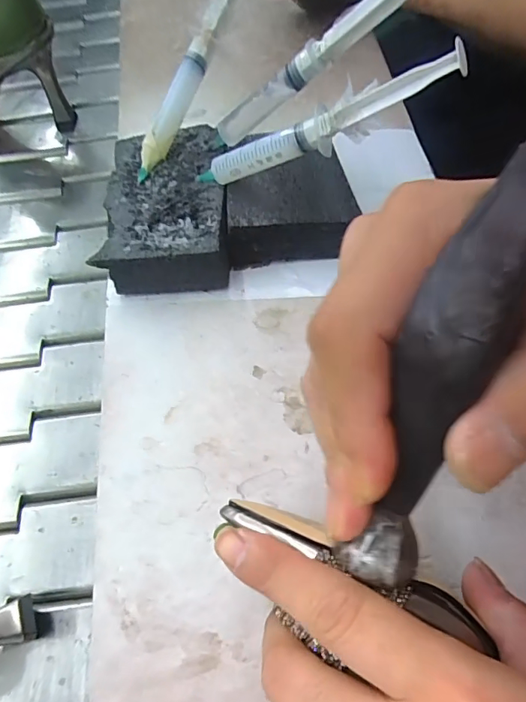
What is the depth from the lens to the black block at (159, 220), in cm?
32.8
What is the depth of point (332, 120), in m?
0.258
